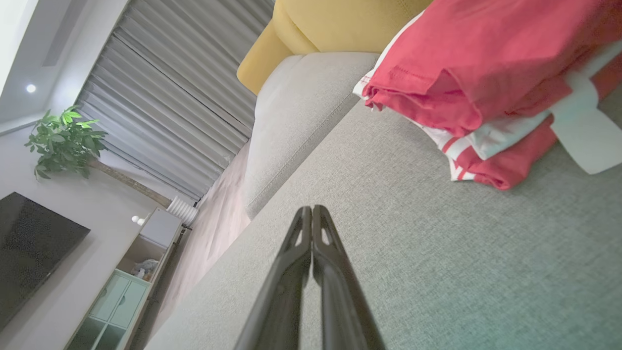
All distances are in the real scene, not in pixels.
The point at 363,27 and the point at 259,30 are 121.5in apart.
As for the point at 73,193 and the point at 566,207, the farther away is the point at 73,193.
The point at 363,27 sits 25.5in from the camera.
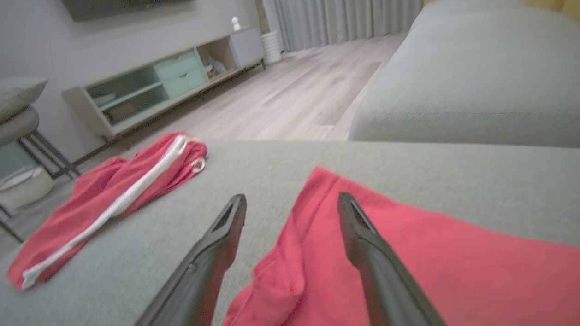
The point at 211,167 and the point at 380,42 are 118.1in apart.
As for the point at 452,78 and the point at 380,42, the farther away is the point at 380,42.
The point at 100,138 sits 71.1in from the camera.
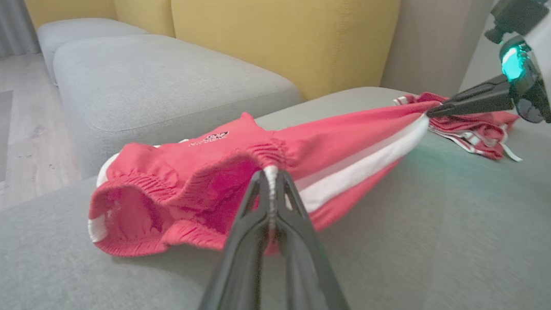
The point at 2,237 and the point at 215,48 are 42.0in apart.
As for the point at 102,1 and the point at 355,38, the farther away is the point at 102,1.
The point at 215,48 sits 44.2in from the camera.
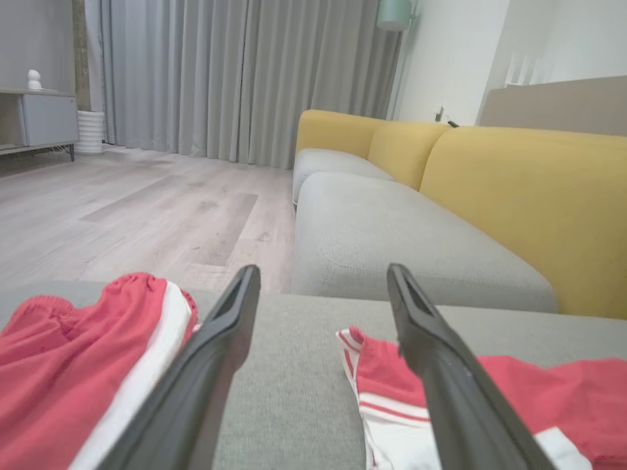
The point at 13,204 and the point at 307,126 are 84.7in apart.
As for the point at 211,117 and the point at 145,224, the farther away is the point at 211,117.
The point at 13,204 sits 59.6in from the camera.
